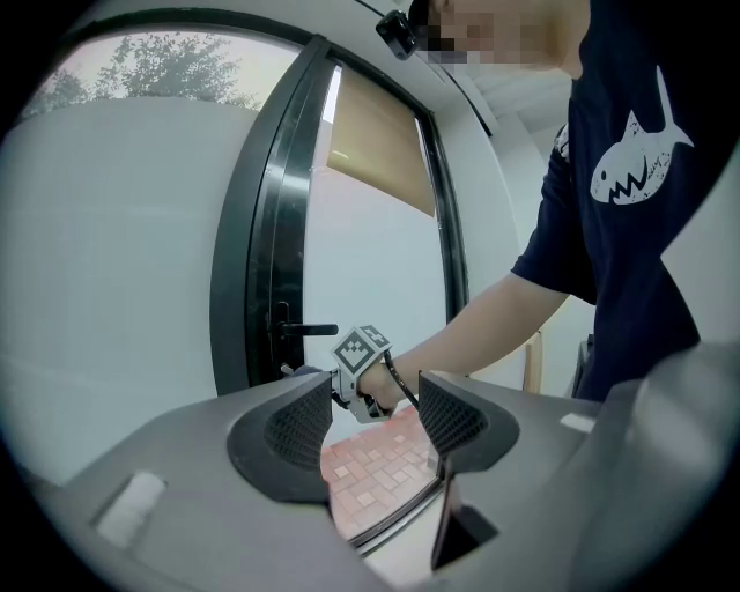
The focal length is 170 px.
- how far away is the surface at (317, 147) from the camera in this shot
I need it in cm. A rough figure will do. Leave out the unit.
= 42
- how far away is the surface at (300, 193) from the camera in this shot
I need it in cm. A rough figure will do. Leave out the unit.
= 38
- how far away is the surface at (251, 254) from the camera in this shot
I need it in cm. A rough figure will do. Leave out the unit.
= 29
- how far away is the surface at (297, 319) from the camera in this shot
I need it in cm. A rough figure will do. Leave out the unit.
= 38
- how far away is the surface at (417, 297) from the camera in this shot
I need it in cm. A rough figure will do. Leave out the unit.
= 65
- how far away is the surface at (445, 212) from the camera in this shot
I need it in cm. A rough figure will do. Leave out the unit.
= 81
